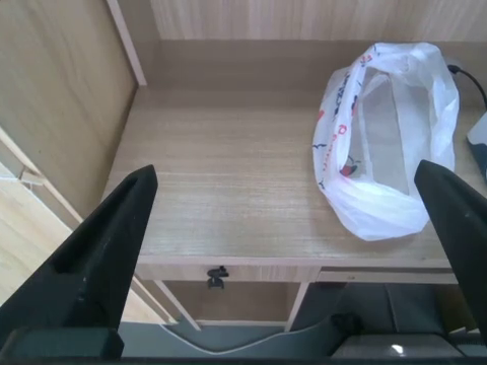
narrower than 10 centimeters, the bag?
No
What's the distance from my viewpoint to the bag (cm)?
Around 57.8 centimeters
